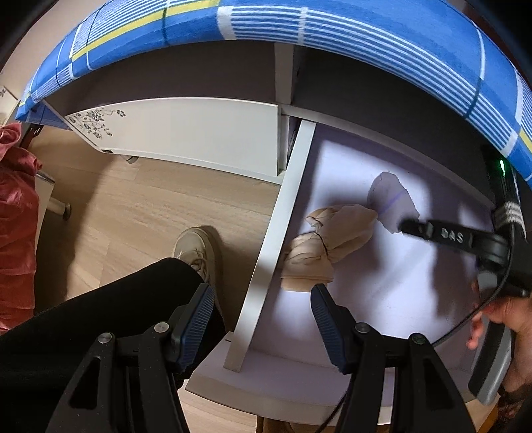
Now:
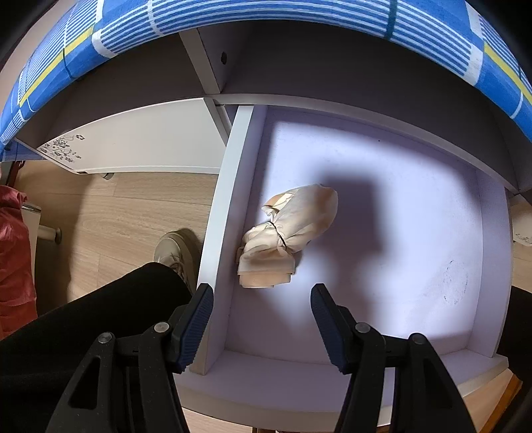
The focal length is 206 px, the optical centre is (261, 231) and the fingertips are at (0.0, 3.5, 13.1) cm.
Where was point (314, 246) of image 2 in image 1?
[347, 260]
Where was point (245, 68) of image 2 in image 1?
[309, 85]
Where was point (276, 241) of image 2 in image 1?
[320, 251]
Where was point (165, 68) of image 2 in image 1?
[239, 66]
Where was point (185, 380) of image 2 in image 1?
[220, 376]
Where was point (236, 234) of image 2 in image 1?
[284, 239]
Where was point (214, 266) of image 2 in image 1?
[269, 268]
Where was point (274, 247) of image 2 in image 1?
[318, 256]
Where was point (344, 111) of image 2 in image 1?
[390, 143]
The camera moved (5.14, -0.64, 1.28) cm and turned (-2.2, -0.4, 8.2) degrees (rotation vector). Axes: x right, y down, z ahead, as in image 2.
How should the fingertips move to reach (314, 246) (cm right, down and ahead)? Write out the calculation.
In image 1: (347, 260)
Lens distortion: too large to triangulate
Depth by eye: about 22.6 cm
Right of the camera = (x - centre x) * depth / focal length = (314 - 261) * 22.6 / 206 = 5.8 cm
Down from the camera = (y - centre y) * depth / focal length = (246 - 231) * 22.6 / 206 = 1.6 cm
From the fingertips = (right, down, depth) - fingertips = (5.8, 1.6, 22.6) - (0.0, 3.5, 13.1) = (5.8, -1.9, 9.5) cm
Would the fingertips close on that exact spot? no
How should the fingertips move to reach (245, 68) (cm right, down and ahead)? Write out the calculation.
In image 1: (309, 85)
Lens distortion: too large to triangulate
Depth by eye: about 18.0 cm
Right of the camera: about -1.9 cm
Down from the camera: about -18.5 cm
From the fingertips = (right, down, depth) - fingertips = (-1.9, -18.5, 18.0) - (0.0, 3.5, 13.1) = (-1.9, -22.0, 4.9) cm
Would the fingertips close on that exact spot? no
